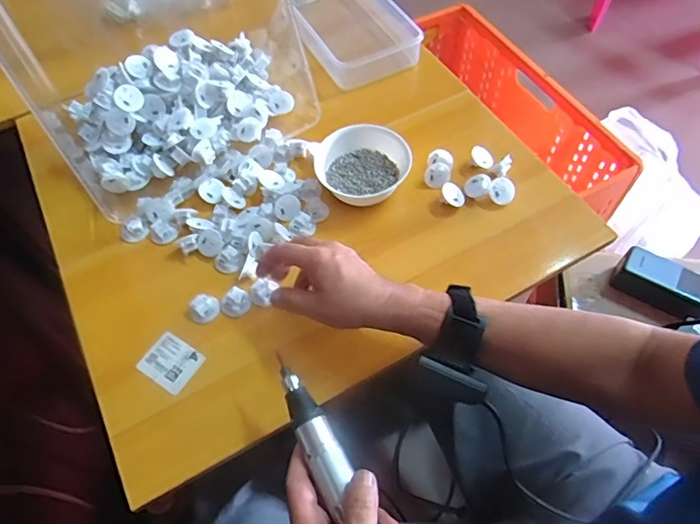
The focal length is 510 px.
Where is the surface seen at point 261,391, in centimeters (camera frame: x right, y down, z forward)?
(-9.2, 13.5, 52.3)

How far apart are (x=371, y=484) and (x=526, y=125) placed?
93.5 cm

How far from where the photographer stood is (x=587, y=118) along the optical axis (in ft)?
3.040

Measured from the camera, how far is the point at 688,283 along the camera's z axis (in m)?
0.691

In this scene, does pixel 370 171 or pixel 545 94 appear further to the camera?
pixel 545 94

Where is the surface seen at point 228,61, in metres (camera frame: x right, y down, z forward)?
(-0.162, -0.269, 0.677)

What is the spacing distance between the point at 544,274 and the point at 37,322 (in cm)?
74.5

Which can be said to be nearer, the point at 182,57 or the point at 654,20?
the point at 182,57

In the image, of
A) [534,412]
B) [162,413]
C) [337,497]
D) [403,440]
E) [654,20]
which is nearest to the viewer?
[337,497]

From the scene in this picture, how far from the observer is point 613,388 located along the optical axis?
1.362ft

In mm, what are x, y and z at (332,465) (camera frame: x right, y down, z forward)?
(-15, 166, 411)

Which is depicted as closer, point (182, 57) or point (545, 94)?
point (182, 57)

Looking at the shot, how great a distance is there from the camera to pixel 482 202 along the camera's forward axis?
0.619 metres

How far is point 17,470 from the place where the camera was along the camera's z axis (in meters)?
0.561

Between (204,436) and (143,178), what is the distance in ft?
1.071

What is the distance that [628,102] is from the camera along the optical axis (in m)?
1.341

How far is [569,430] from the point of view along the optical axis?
56.8cm

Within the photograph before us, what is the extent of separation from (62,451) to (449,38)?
3.644 feet

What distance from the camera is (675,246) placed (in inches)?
40.91

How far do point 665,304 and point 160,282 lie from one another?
67.4 centimetres

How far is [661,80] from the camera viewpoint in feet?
4.286

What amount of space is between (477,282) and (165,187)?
0.400 meters

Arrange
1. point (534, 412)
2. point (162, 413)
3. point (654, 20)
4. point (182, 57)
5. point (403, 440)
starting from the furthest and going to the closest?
point (654, 20) → point (403, 440) → point (182, 57) → point (534, 412) → point (162, 413)
